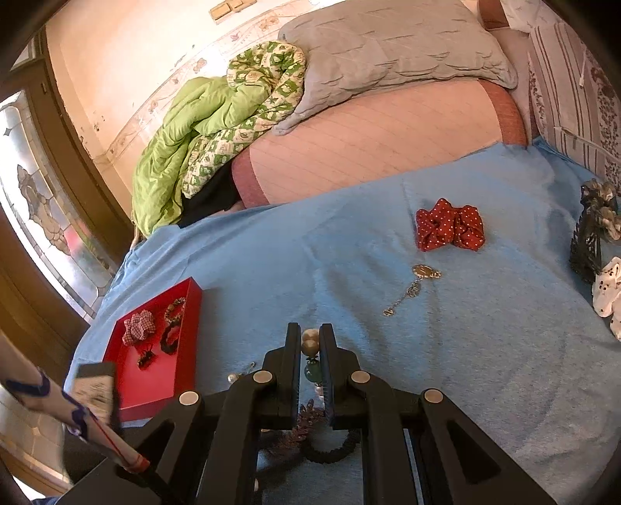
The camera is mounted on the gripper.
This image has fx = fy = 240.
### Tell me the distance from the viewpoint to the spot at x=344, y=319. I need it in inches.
From where the picture was taken, the spot at x=344, y=319 is about 9.8 inches away.

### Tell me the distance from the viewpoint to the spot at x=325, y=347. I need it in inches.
From where the picture was taken, the spot at x=325, y=347 is about 3.7 inches away.

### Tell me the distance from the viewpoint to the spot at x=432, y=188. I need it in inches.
From where the picture was taken, the spot at x=432, y=188 is about 14.4 inches away.

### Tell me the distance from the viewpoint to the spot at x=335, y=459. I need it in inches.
From where the picture was taken, the spot at x=335, y=459 is about 5.6 inches away.

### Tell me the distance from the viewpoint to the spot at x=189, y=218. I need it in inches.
From where the picture was taken, the spot at x=189, y=218 is about 27.5 inches away.

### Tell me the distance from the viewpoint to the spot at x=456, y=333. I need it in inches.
From where the picture was taken, the spot at x=456, y=333 is about 7.1 inches away.

